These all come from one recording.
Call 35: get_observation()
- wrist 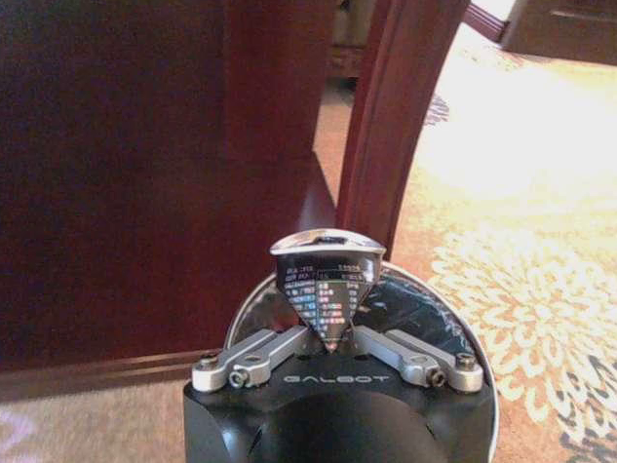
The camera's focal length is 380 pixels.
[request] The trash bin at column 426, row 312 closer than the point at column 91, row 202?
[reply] yes
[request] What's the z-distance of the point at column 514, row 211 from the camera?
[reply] approximately 0.907 m
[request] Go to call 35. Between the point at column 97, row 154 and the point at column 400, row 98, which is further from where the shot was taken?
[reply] the point at column 97, row 154
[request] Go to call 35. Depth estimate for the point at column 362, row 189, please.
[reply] approximately 0.413 m
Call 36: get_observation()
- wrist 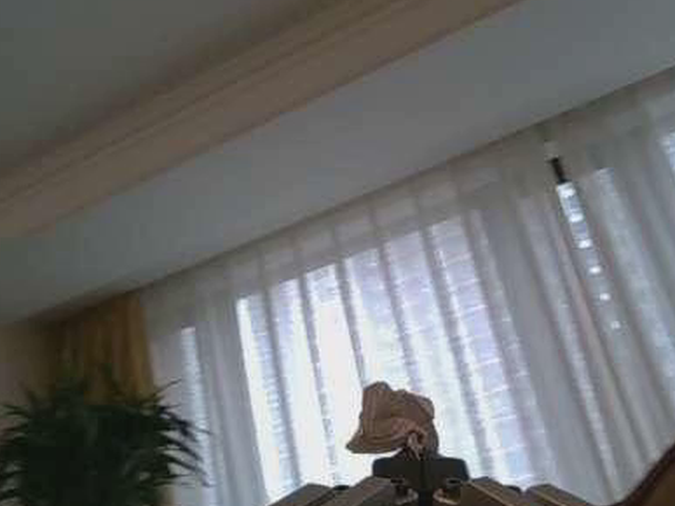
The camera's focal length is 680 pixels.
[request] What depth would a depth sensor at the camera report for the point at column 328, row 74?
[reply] approximately 2.063 m
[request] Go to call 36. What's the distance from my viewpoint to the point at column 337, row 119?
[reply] approximately 2.215 m
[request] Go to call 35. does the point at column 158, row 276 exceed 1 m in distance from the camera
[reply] no
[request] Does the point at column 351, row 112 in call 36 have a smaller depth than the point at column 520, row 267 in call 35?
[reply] no
